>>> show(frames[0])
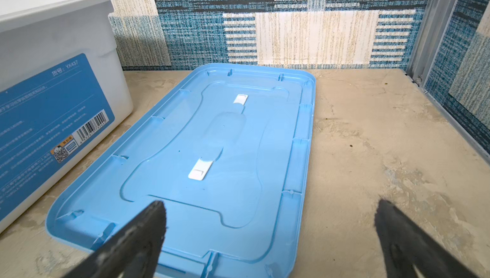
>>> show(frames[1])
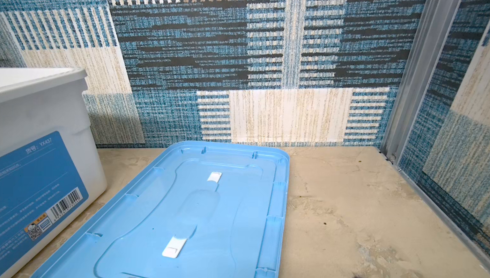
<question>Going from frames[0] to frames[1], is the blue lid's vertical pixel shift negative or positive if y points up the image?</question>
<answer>Negative.</answer>
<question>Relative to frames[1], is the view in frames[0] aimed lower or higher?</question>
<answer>Lower.</answer>
